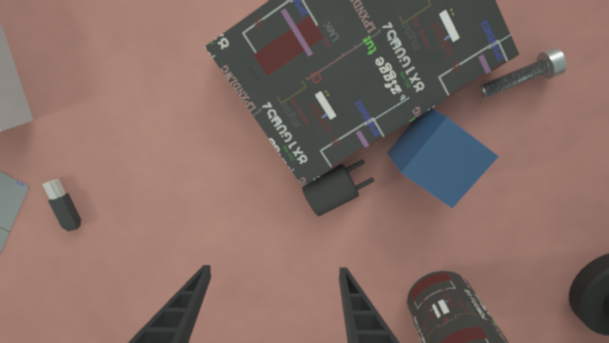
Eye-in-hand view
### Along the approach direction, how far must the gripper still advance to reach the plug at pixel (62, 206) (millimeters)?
176 millimeters

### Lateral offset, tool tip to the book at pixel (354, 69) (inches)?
2.0 inches to the right

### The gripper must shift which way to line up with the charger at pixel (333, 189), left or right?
Right

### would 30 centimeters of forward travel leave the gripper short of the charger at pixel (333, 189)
Nope

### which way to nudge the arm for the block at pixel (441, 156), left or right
Right

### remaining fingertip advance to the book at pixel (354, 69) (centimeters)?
15.6 centimeters

